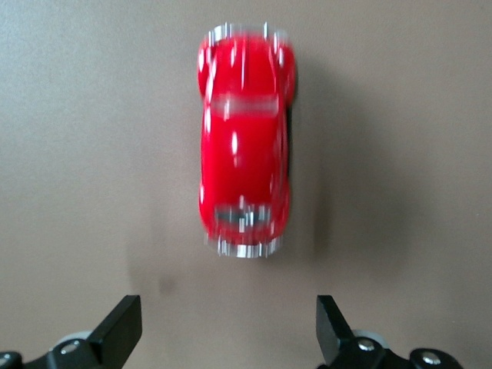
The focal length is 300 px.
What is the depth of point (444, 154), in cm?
16.0
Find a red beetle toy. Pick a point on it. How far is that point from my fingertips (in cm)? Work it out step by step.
Where the fingertips would meet: pixel (229, 300), depth ≈ 16.4 cm
Red beetle toy: pixel (247, 63), depth ≈ 11.9 cm
Ahead = object depth − fingertip depth = 11.9 − 16.4 = -4.5 cm
Right of the fingertips ≈ 1.0 cm
Down from the fingertips ≈ -11.2 cm
Distance = √(ahead² + right² + down²) = √((-4.5)² + 1.0² + (-11.2)²) = 12.1 cm
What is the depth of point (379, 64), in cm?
15.6
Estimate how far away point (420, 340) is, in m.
0.169
